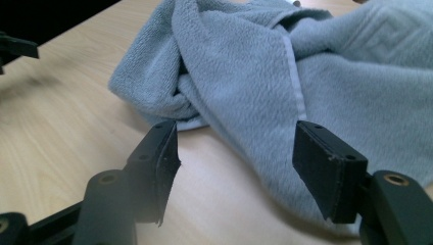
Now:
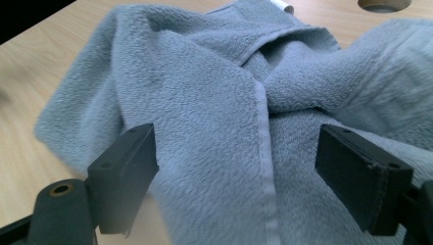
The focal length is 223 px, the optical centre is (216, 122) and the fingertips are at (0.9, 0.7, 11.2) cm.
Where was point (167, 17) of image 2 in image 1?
[208, 2]
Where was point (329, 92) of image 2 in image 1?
[336, 36]
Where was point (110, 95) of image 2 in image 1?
[172, 51]
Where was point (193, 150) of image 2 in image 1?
[241, 80]
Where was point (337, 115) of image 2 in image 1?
[342, 54]
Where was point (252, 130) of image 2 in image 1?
[284, 61]
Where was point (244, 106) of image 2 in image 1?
[276, 48]
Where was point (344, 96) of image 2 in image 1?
[346, 38]
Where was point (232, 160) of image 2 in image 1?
[270, 81]
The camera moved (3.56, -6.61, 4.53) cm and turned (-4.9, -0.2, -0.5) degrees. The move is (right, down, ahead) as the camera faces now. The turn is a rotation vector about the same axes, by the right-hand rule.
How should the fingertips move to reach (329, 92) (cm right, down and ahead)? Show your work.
Same point in image 1: (336, 36)
Lens distortion: small
Without the rotation = (336, 36) rotated by (4.9, 0.2, 0.5) degrees = (342, 14)
Disparity in y = 14 - 92 = -78 px
Pixels from centre = 14 - 122 = -108 px
Depth = (focal length * move down - pixels from centre * move ahead) / disparity = (223 * (-6.61) - (-108) * 4.53) / (-78) = (-1474.03 - (-489.24)) / (-78) = -984.79 / (-78) = 12.6 cm
Right of the camera = (x - centre x) * depth / focal length = (329 - 216) * 12.6 / 223 = 6.4 cm
Down from the camera = (y - centre y) * depth / focal length = (92 - 122) * 12.6 / 223 = -1.7 cm
Offset = (right, down, depth) - fingertips = (6.4, -1.7, 12.6) - (0.9, 0.7, 11.2) = (5.5, -2.4, 1.4) cm
If I closed now, would that point be between the fingertips? no
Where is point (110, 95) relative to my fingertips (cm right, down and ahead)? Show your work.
Same point in image 1: (172, 51)
Lens distortion: small
Without the rotation = (172, 51) rotated by (4.9, 0.2, 0.5) degrees = (172, 29)
Disparity in y = 29 - 95 = -66 px
Pixels from centre = 29 - 122 = -93 px
Depth = (focal length * move down - pixels from centre * move ahead) / disparity = (223 * (-6.61) - (-93) * 4.53) / (-66) = (-1474.03 - (-421.29)) / (-66) = -1052.74 / (-66) = 16.0 cm
Right of the camera = (x - centre x) * depth / focal length = (110 - 216) * 16.0 / 223 = -7.6 cm
Down from the camera = (y - centre y) * depth / focal length = (95 - 122) * 16.0 / 223 = -1.9 cm
Offset = (right, down, depth) - fingertips = (-7.6, -1.9, 16.0) - (0.9, 0.7, 11.2) = (-8.5, -2.6, 4.8) cm
If I closed now, would that point be between the fingertips? no
